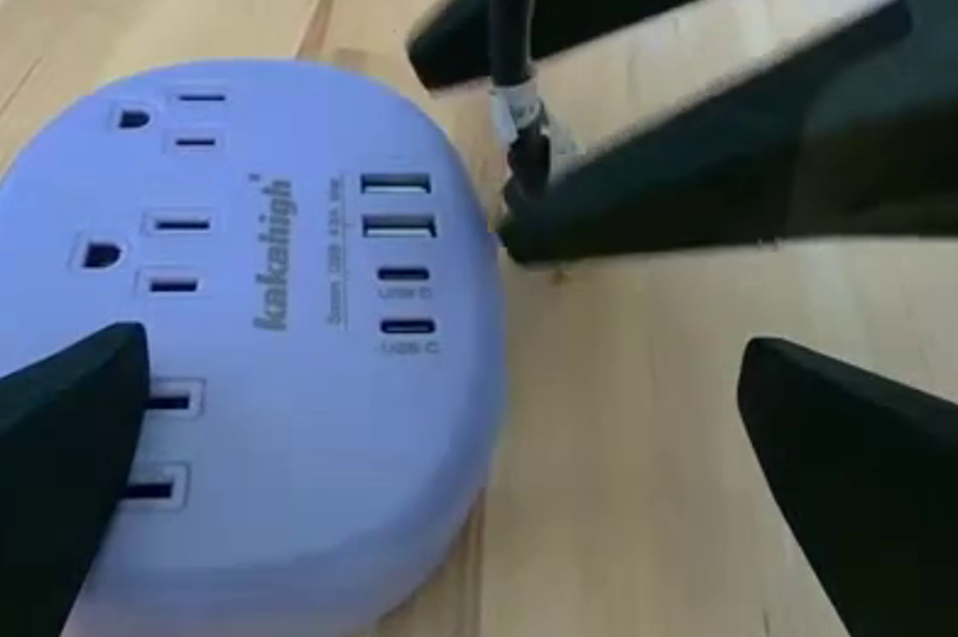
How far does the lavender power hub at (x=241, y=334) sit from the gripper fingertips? It's 1.2 inches.
